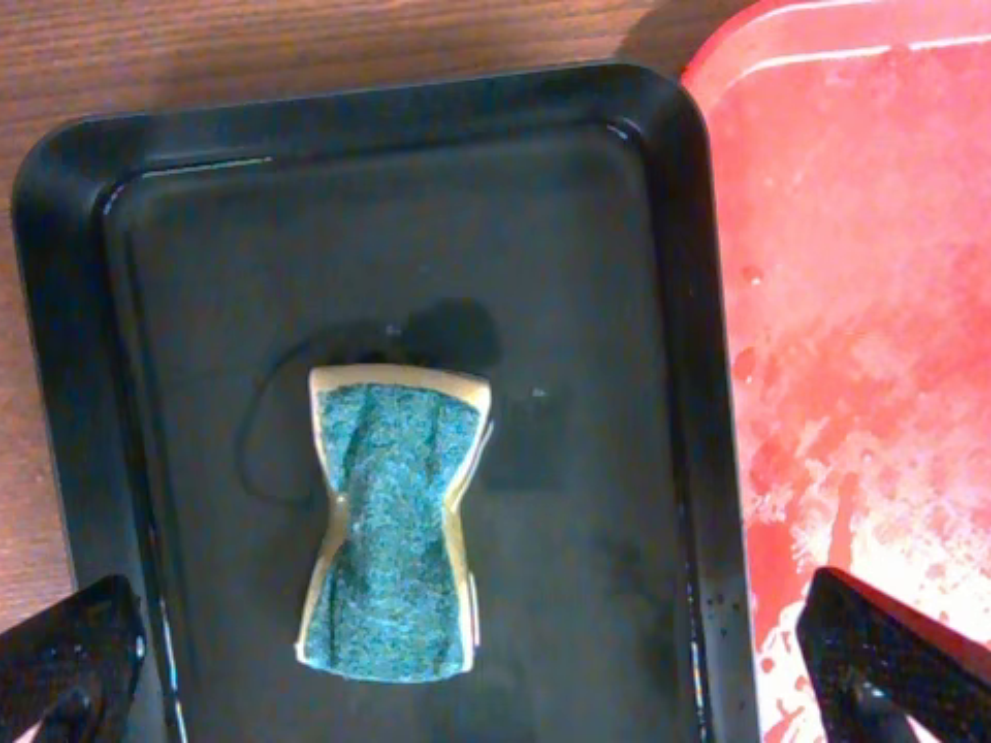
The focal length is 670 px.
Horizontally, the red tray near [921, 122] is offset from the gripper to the right.
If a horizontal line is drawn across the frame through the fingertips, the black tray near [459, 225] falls above it.
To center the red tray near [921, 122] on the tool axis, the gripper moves 15 cm to the right and 5 cm up.
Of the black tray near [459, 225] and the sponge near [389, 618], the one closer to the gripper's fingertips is the sponge.
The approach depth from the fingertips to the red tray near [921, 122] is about 17 cm.
